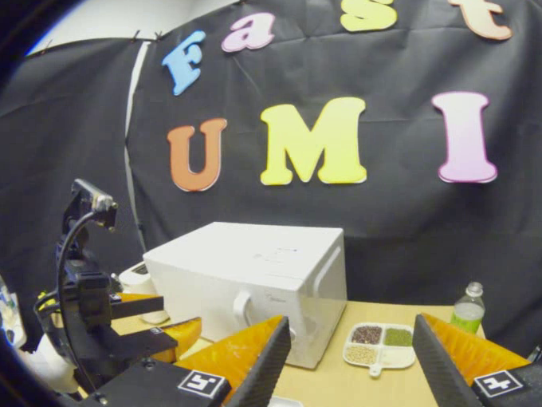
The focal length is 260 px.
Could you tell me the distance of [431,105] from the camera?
56.5 cm

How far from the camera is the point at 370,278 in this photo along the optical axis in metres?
0.719

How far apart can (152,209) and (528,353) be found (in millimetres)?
1833

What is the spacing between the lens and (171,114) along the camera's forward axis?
1.025m

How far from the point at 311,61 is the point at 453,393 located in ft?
3.027

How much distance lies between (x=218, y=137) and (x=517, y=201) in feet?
3.258

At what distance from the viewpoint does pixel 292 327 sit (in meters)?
0.374

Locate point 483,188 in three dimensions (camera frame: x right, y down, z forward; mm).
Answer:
(553, -58, 503)

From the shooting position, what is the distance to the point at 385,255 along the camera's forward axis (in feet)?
2.244

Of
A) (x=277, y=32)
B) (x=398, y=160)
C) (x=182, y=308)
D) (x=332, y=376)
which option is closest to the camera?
(x=332, y=376)

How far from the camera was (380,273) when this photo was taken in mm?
698

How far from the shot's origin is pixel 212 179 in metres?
0.934

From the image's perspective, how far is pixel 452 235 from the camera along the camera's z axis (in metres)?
0.566

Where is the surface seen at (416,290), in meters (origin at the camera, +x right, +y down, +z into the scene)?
(0.430, 0.302, 0.641)

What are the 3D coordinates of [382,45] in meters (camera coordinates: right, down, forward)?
(0.296, -0.582, 0.602)

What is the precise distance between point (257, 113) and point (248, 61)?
0.830ft

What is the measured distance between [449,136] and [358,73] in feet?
1.165

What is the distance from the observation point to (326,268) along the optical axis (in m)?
0.468

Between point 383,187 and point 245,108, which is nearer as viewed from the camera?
point 383,187

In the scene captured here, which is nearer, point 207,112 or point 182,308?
point 182,308

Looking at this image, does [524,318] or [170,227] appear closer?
[524,318]

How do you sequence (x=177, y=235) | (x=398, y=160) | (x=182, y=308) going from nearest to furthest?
(x=182, y=308) → (x=398, y=160) → (x=177, y=235)

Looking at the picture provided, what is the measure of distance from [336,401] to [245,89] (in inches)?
40.79
